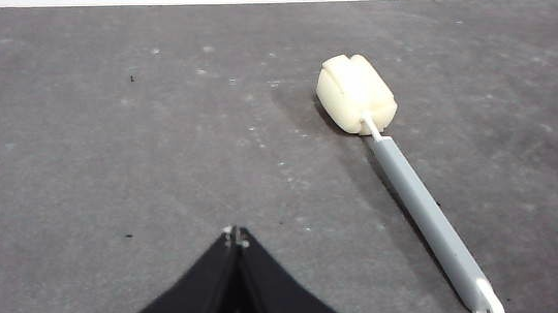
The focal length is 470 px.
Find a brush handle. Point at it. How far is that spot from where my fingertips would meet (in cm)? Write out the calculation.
Where the fingertips would meet: at (235, 244), depth ≈ 13.3 cm
Brush handle: at (461, 268), depth ≈ 26.4 cm
Ahead = object depth - fingertip depth = 26.4 - 13.3 = 13.1 cm
Right of the fingertips ≈ 12.6 cm
Down from the fingertips ≈ 4.0 cm
Straight-line distance = √(ahead² + right² + down²) = √(13.1² + 12.6² + 4.0²) = 18.6 cm
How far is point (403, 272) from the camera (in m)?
0.282
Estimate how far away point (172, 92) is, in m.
0.482
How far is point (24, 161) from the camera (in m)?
0.367
